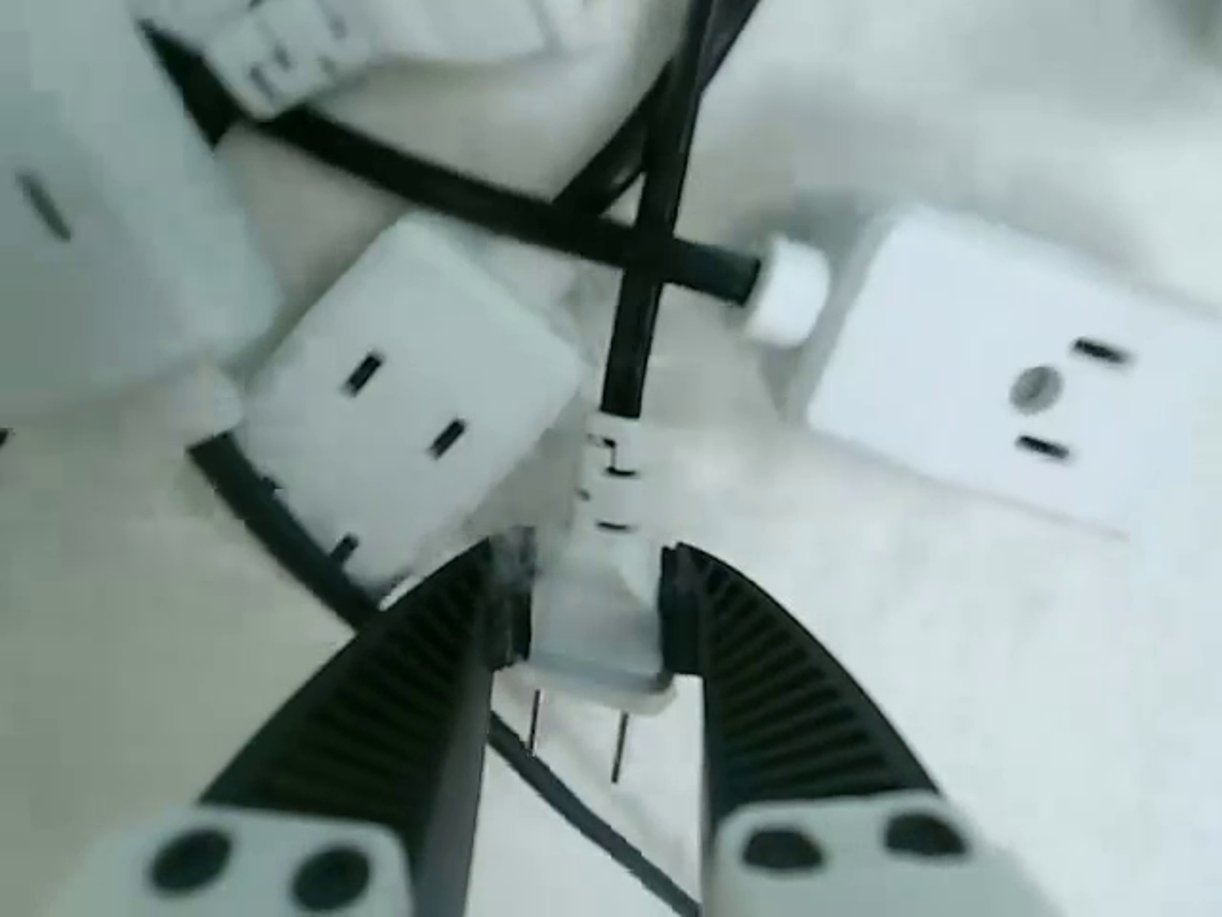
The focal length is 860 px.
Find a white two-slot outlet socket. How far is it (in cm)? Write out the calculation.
Position in the image: (974, 354)
Edge pixels: (830, 300), (1191, 435)
Apparent span = √((1191 − 830)² + (435 − 300)²) = 385 px
Physical span ≈ 5.5 cm
Depth = focal length × physical span / apparent span = 860 × 5.5 / 385 = 12.3 cm
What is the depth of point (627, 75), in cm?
10.8
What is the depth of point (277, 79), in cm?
10.3
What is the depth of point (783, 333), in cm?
11.6
